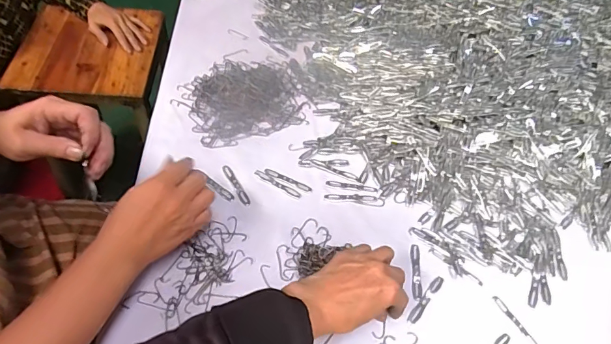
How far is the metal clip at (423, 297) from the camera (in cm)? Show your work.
Opposite edges: (439, 276), (409, 321)
True size ≈ 6.2 cm
Size in the image = √((439 - 409)² + (321 - 276)²) = 54 px
Focal length ≈ 420 px
Distance from the camera = focal length · true size / size in the image = 420 · 6.2 / 54 = 48.2 cm
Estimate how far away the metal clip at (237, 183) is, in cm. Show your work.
Opposite edges: (224, 165), (248, 205)
True size ≈ 6.1 cm
Size in the image = √((248 - 224)² + (205 - 165)²) = 47 px
Distance from the camera = focal length · true size / size in the image = 420 · 6.1 / 47 = 54.5 cm
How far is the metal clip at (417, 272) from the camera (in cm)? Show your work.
Opposite edges: (413, 244), (417, 298)
True size ≈ 6.5 cm
Size in the image = √((417 - 413)² + (298 - 244)²) = 54 px
Distance from the camera = focal length · true size / size in the image = 420 · 6.5 / 54 = 50.6 cm
